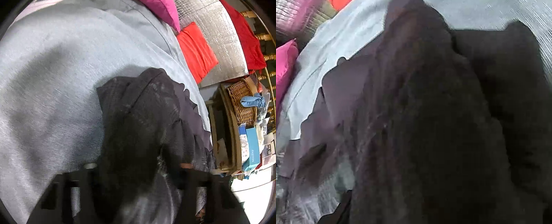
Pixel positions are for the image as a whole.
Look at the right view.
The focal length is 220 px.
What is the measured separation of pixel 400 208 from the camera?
0.245 feet

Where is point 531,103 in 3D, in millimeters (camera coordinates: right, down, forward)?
(62, -5, 105)

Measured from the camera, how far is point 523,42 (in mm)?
120

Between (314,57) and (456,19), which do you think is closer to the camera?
(456,19)

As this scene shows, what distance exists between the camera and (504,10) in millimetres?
144

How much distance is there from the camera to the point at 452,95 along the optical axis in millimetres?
99

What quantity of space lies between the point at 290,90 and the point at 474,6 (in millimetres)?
608

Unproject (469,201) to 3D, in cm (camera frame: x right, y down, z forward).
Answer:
(1.9, 3.1, 7.1)

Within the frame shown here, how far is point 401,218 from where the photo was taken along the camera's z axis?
0.072 meters

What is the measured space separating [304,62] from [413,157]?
609 mm

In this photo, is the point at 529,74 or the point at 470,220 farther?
the point at 529,74

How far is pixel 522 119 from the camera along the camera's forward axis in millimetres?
104

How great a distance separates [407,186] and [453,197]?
0.057 ft

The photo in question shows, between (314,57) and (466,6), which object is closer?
(466,6)

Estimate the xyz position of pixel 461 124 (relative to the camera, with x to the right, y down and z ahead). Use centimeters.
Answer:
(2.0, 0.5, 9.0)

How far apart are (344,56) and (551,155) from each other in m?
0.383

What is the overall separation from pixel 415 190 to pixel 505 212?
0.112 feet

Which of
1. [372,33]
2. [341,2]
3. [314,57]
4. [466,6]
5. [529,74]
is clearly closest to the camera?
[529,74]

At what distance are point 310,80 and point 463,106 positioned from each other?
1.801 feet

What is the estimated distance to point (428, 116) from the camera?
93 millimetres

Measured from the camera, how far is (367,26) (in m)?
0.340

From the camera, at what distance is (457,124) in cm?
9.0

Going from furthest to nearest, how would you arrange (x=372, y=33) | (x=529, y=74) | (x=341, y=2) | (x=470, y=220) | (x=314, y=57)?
(x=341, y=2) > (x=314, y=57) > (x=372, y=33) > (x=529, y=74) > (x=470, y=220)
